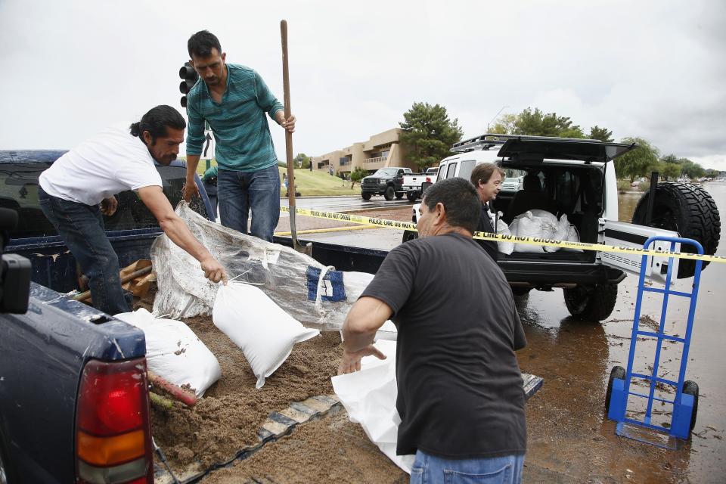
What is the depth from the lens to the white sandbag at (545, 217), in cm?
534.0
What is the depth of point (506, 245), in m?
4.57
